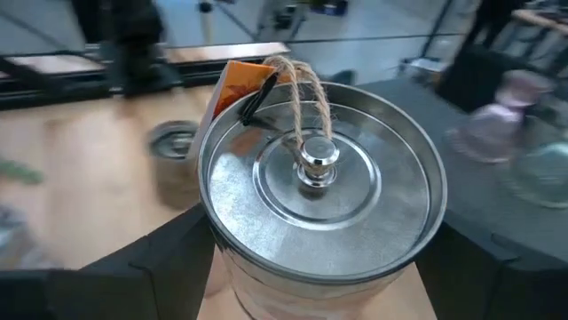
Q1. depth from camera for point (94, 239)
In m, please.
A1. Around 0.329 m.

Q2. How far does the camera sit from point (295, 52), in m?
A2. Around 2.963 m.

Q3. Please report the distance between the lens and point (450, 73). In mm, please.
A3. Around 2262 mm.

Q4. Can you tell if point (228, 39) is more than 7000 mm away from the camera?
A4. No.

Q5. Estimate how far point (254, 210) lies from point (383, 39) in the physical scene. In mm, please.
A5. Around 4120 mm.

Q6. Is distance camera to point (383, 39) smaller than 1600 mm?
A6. No.

